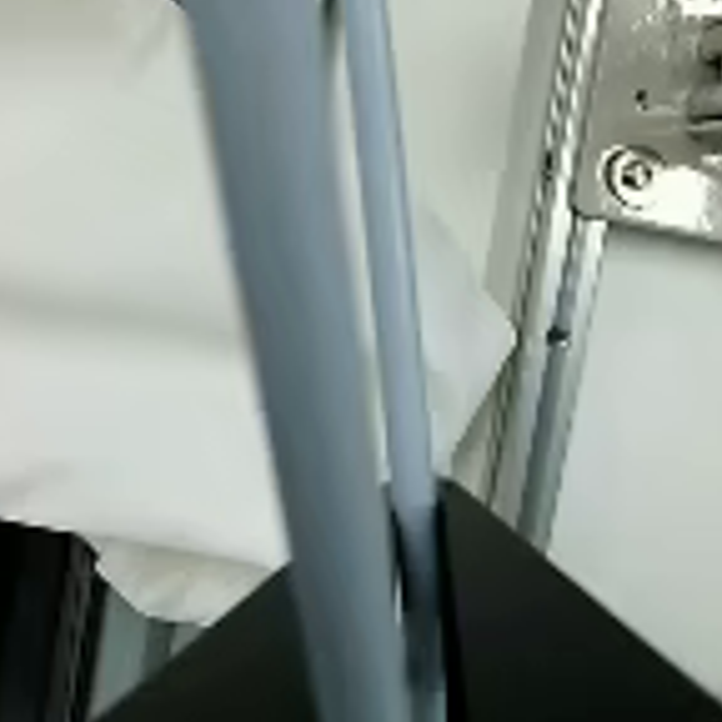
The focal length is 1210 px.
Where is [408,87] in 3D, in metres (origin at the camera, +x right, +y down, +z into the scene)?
(0.015, -0.085, 0.371)

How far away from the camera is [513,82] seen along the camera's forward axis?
381 mm

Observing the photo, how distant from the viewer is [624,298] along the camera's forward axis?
1.314 feet

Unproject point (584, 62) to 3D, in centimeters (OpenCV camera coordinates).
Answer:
(7.1, -9.5, 38.1)

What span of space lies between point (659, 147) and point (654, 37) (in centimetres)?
3.5

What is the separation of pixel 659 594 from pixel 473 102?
0.597 feet

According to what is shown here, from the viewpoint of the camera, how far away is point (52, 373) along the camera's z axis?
0.34m

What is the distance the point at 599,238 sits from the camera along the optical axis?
38.9cm

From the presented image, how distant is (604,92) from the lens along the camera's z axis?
38.0 centimetres

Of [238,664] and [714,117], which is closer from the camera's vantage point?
[238,664]

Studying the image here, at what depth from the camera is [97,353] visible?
13.67 inches

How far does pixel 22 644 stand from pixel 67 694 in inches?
0.84

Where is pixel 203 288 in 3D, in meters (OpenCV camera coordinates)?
(-0.046, -0.021, 0.351)

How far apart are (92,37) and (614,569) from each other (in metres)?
0.24

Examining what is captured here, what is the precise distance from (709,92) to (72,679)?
26.8cm

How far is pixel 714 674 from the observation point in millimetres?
432

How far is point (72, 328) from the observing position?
0.34 meters

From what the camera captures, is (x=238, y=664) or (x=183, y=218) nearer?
(x=238, y=664)

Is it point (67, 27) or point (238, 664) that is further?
point (67, 27)

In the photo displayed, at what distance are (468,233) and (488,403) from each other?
2.19 inches

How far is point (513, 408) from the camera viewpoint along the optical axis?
39.0 centimetres
